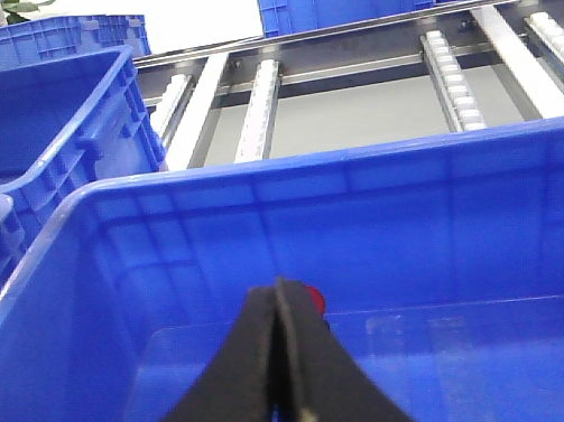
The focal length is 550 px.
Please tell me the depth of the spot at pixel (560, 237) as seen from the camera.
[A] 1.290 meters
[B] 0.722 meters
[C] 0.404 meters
C
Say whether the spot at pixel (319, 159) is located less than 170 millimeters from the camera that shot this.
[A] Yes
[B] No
B
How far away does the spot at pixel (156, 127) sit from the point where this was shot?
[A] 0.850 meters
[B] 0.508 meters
A
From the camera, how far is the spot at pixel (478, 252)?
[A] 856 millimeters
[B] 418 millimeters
B
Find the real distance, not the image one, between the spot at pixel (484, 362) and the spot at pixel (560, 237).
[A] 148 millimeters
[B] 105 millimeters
B
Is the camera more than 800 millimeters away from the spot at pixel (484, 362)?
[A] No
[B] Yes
A
